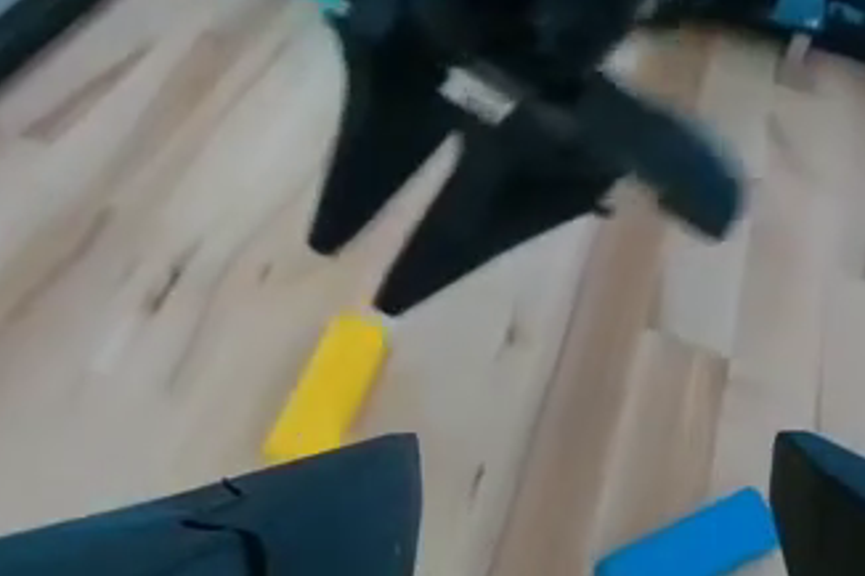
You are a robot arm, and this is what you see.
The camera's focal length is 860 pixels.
<question>If I crop a thin strip at a time from the right side, which of the yellow bar at [325, 386] or the blue block at [688, 556] stays in the picture longer?
A: the blue block B: the yellow bar</question>
<answer>B</answer>
<question>If a horizontal line swept down the image from its top edge, which would it touch first, the blue block at [688, 556] or the yellow bar at [325, 386]?
A: the blue block B: the yellow bar</question>
<answer>B</answer>
<question>With scissors working down from the picture's top, which of the blue block at [688, 556] or the yellow bar at [325, 386] do they reach first?
A: the yellow bar B: the blue block</question>
<answer>A</answer>
<question>If the yellow bar at [325, 386] were nudged slightly to the left in the image, would the gap between it and the blue block at [688, 556] in the photo shrink?
A: no B: yes</question>
<answer>A</answer>
